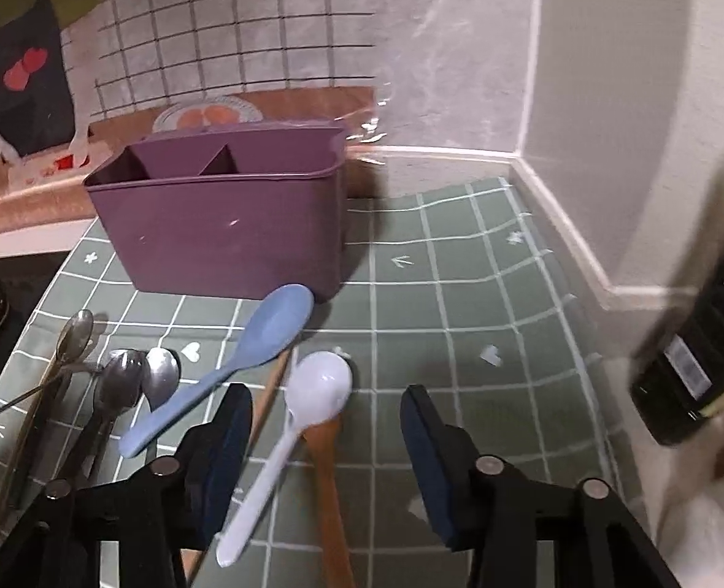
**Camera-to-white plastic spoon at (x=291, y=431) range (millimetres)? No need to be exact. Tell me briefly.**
Roughly 190 millimeters.

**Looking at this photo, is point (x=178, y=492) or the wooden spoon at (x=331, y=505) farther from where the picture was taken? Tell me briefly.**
The wooden spoon at (x=331, y=505) is farther.

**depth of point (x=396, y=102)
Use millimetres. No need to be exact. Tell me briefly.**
About 315 millimeters from the camera.

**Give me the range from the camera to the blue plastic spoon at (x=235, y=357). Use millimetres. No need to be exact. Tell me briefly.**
It's about 230 millimeters away.

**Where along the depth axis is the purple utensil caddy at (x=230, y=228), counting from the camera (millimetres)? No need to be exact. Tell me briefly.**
Around 226 millimeters.

